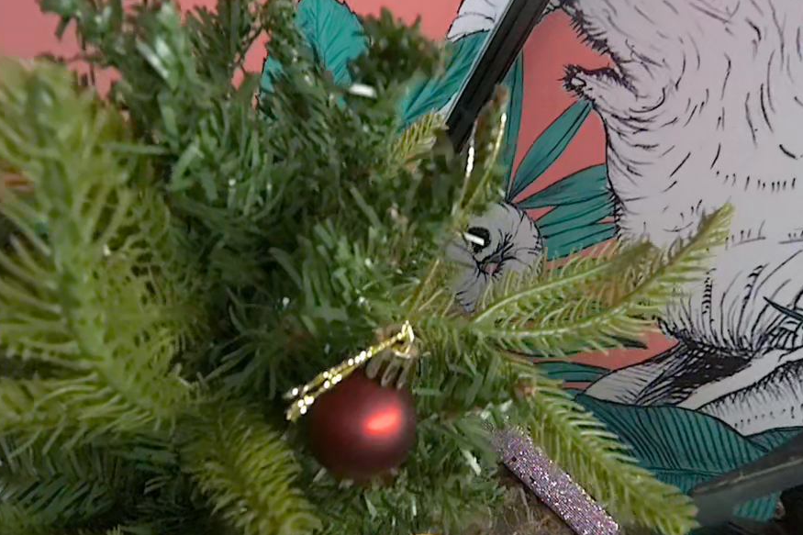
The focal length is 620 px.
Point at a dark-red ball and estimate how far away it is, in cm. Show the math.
Position in the image: (361, 419)
Edge pixels: (318, 460), (409, 395)
Size in the image = sqrt((409 - 318)**2 + (460 - 395)**2) = 112 px
Actual size ~ 2.5 cm
Depth = focal length * actual size / size in the image = 620 * 2.5 / 112 = 13.8 cm
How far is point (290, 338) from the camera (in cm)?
14.9
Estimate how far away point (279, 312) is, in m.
0.152
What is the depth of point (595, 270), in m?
0.216
